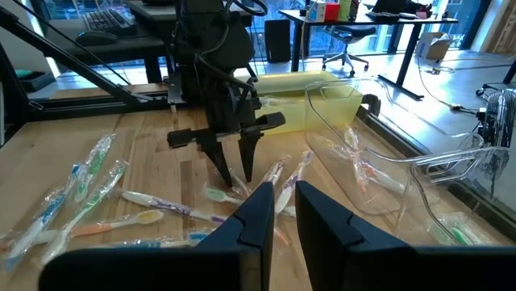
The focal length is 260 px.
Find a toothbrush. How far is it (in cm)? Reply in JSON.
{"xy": [56, 247], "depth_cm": 29.3}
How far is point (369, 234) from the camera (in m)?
0.063
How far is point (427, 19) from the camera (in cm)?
238.5
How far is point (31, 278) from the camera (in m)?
0.275
